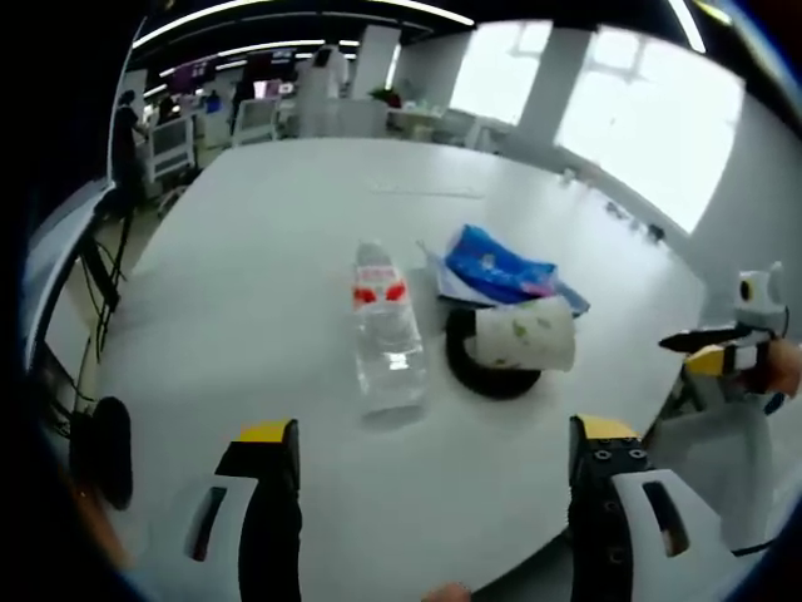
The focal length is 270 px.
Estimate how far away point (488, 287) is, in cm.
29.2
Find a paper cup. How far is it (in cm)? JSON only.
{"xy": [526, 335], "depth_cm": 20.3}
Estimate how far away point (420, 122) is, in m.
2.798
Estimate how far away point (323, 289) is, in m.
0.277
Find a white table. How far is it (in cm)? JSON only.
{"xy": [275, 238], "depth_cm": 32.0}
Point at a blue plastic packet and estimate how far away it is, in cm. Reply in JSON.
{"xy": [499, 266], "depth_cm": 32.4}
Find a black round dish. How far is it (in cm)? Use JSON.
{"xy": [483, 374], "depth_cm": 23.5}
